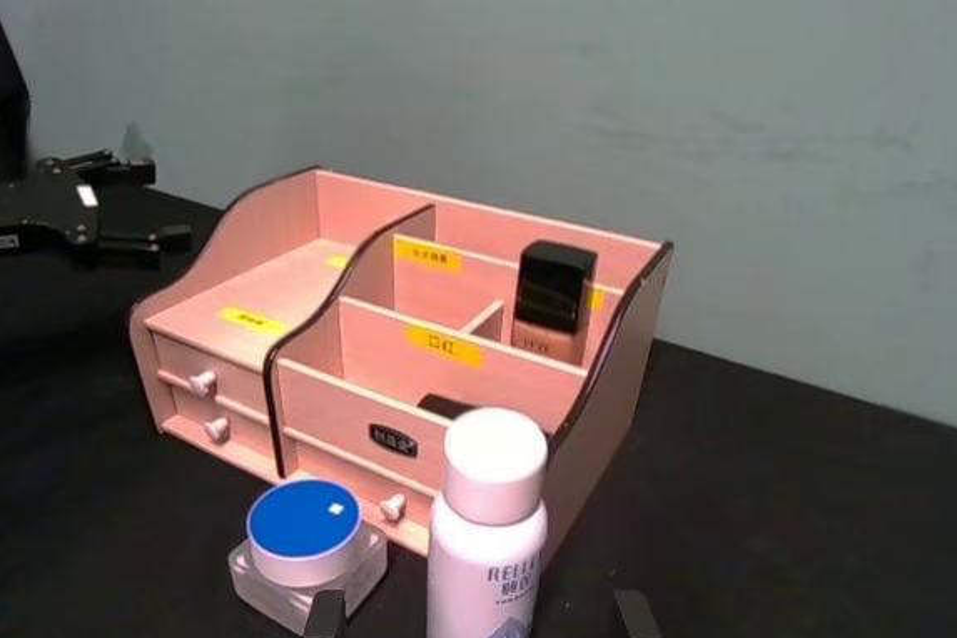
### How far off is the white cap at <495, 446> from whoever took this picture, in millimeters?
223 mm

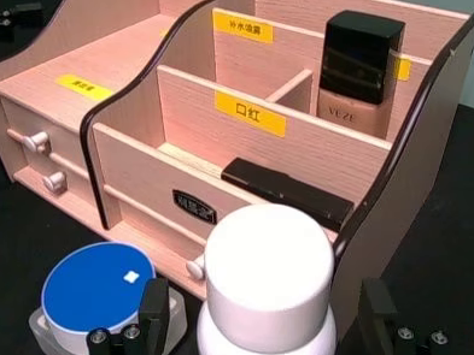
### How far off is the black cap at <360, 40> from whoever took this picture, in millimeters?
246 mm

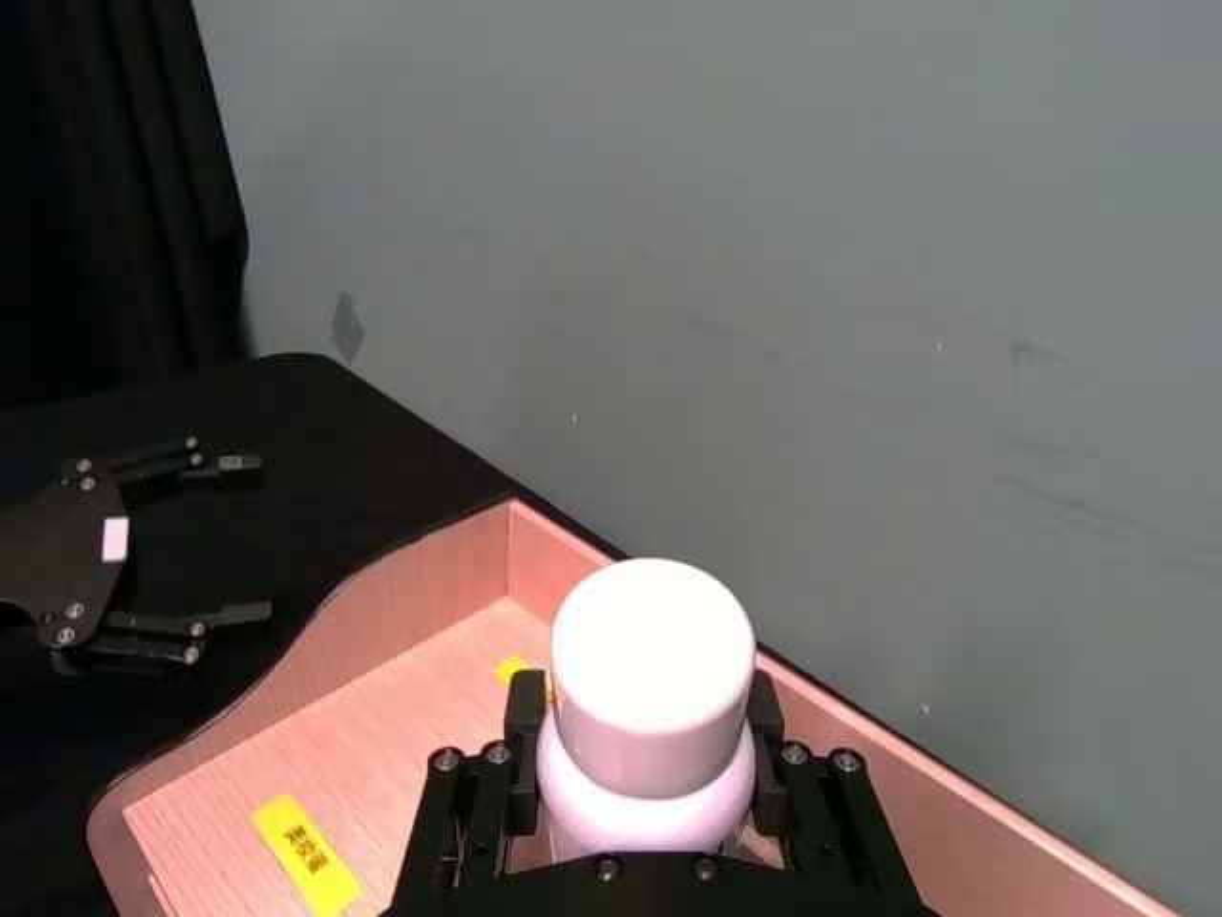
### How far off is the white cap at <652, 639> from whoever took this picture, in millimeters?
123 mm

